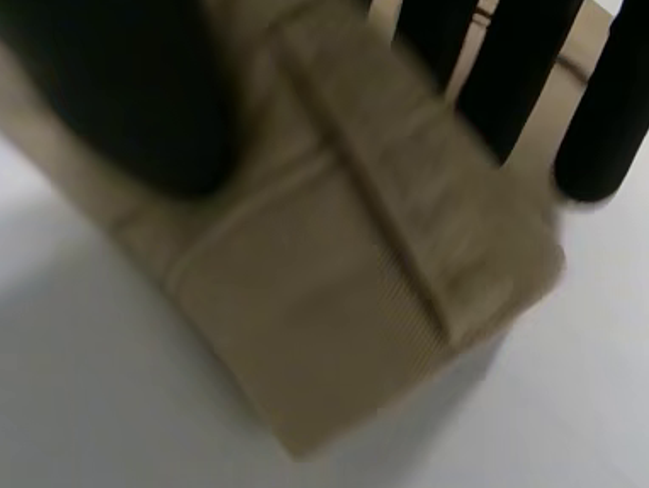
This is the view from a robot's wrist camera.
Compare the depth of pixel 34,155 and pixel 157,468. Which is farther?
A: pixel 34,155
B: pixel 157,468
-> A
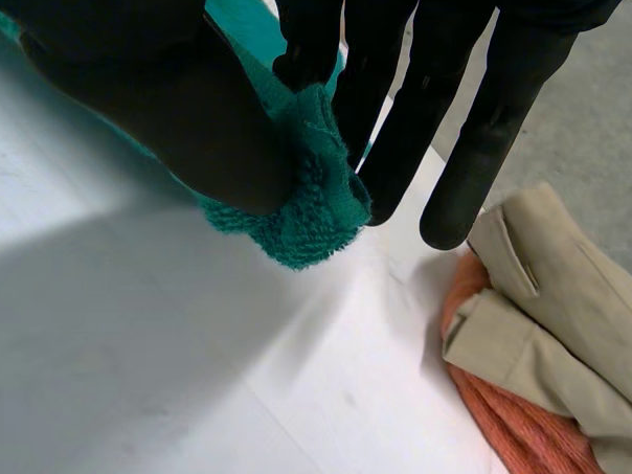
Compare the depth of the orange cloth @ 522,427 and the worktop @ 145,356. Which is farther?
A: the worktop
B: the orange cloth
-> B
